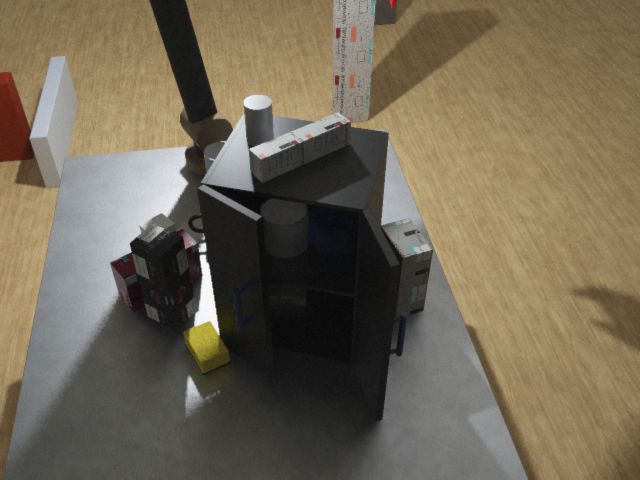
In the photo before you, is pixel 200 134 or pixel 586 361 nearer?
pixel 200 134

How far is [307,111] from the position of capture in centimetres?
305.6

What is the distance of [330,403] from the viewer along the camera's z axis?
1233mm

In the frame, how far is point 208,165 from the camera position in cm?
161.2

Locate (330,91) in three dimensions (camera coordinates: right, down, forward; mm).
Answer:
(49, -690, 3182)

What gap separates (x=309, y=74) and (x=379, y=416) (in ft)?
7.808

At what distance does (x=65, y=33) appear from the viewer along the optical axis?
3.607m

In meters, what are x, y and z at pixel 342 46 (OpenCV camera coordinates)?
(0.090, -0.773, 2.737)

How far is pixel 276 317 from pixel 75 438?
0.428 metres

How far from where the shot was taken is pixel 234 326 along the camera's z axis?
1248mm

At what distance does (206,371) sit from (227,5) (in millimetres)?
3045

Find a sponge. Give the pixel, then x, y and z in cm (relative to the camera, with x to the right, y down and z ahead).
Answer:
(207,347), at (-20.9, 20.0, 127.5)

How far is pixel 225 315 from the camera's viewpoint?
1.247m

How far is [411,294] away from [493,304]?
95.6 centimetres

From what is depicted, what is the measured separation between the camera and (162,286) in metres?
1.277

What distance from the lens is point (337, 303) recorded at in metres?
1.399

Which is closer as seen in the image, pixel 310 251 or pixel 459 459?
pixel 459 459

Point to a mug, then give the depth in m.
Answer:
[285, 235], 1.188 m

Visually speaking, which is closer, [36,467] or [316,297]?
[36,467]
